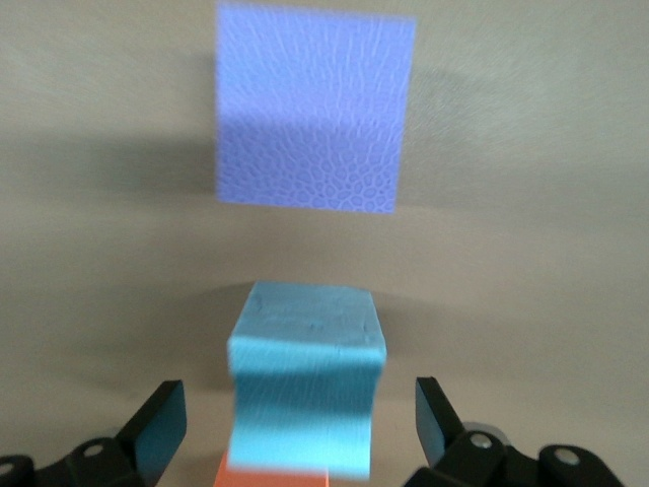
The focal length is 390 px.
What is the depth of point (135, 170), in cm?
17.9
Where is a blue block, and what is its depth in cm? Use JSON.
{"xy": [307, 354], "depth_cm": 13.5}
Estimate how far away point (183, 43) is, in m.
0.164
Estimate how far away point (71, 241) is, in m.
0.189
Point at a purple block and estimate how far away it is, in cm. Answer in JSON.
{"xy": [311, 86], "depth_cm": 11.0}
